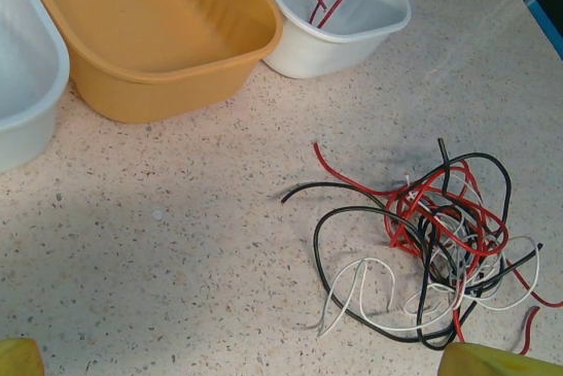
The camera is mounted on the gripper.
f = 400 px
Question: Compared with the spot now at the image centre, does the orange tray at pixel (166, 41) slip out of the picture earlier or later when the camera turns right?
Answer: Earlier.

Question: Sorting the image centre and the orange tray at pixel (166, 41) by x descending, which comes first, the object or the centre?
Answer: The centre.

